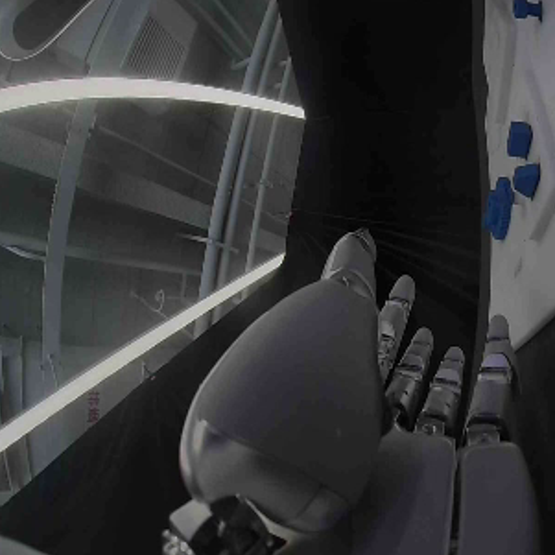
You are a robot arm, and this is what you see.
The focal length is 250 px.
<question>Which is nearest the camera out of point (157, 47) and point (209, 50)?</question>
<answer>That would be point (157, 47).</answer>
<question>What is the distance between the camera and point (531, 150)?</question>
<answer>Maybe 0.10 m.</answer>
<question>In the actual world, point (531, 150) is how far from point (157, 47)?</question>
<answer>About 2.74 m, straight-line.</answer>
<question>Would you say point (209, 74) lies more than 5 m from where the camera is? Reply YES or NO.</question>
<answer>NO</answer>
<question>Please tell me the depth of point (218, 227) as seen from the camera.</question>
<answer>Approximately 2.20 m.</answer>
